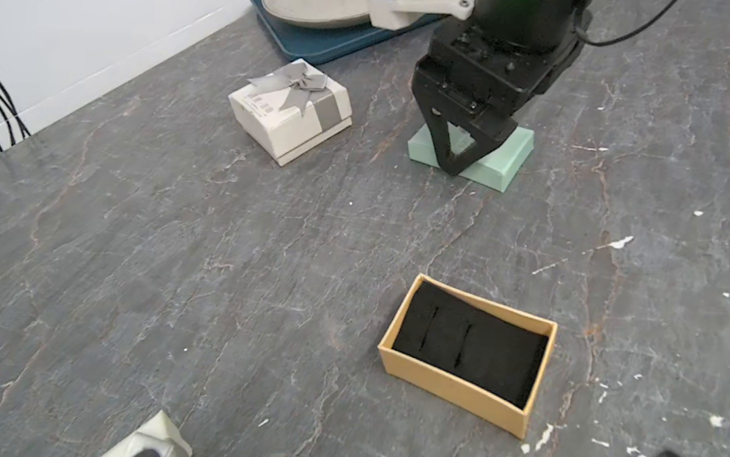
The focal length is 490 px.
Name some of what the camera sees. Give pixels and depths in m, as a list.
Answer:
- box (451,390): 0.245 m
- lid (505,169): 0.332 m

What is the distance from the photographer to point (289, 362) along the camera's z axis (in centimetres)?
28.9

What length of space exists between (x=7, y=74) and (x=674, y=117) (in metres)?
0.621

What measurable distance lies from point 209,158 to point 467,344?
0.912 ft

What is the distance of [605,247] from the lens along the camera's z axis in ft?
0.963

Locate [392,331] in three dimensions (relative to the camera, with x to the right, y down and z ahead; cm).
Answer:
(1.6, 4.9, 26.1)

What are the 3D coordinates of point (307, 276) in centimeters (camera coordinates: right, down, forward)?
(-3.5, 2.8, 32.7)

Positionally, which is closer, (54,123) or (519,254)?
(519,254)

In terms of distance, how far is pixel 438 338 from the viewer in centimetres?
25.8

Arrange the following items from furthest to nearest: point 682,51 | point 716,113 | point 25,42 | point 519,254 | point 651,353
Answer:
point 25,42
point 682,51
point 716,113
point 519,254
point 651,353

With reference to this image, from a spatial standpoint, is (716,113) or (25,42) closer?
(716,113)

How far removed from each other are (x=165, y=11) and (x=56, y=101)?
0.498 ft

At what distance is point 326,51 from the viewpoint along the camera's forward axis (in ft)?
1.609

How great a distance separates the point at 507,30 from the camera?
26.3cm

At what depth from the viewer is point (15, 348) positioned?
33.6 cm

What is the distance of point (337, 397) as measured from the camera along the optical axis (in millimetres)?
270

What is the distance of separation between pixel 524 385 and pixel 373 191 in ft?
0.574

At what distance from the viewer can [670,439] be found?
22.1 centimetres
